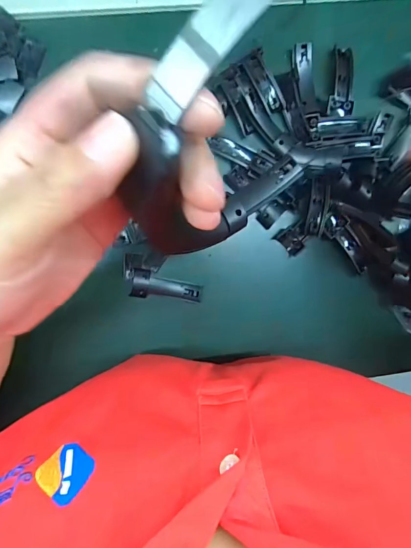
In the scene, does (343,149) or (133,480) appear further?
(343,149)

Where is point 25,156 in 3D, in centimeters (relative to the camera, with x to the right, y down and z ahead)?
(-5.8, -3.8, 12.4)

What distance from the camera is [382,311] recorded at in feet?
1.20

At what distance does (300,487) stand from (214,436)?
49 mm

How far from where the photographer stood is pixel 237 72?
325 mm

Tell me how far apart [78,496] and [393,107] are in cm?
37.3

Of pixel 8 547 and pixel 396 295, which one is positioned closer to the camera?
pixel 8 547

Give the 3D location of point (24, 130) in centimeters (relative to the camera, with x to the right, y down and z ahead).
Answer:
(-5.8, -4.6, 12.3)

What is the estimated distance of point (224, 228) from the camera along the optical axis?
0.22m

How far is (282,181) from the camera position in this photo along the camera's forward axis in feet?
0.77

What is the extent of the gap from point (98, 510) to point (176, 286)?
0.19m

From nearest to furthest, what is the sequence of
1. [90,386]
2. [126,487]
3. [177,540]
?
[177,540] → [126,487] → [90,386]

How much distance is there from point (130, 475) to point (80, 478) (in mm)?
24

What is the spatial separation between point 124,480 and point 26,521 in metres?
0.04

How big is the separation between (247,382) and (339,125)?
0.803 feet

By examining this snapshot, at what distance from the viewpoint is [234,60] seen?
1.065ft

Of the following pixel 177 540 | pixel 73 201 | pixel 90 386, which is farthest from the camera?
pixel 90 386

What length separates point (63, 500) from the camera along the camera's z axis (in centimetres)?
17.5

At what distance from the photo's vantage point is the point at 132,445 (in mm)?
198

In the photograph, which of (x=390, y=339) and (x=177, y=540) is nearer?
(x=177, y=540)

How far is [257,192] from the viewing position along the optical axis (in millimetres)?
233

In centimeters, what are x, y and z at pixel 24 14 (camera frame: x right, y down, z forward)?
(-14.8, -21.3, 31.3)

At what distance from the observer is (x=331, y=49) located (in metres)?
0.34
